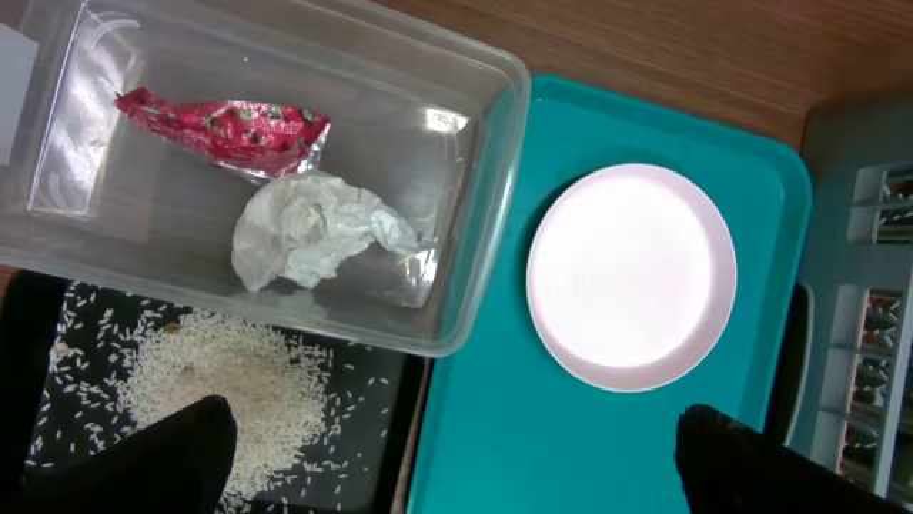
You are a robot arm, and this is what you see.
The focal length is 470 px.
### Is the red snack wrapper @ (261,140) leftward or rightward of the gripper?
Looks like left.

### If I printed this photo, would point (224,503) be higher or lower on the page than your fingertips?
Point (224,503) is lower in the photo.

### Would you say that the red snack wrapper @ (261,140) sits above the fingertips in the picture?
Yes.

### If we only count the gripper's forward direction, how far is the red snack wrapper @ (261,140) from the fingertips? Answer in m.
Looks like 0.259 meters.

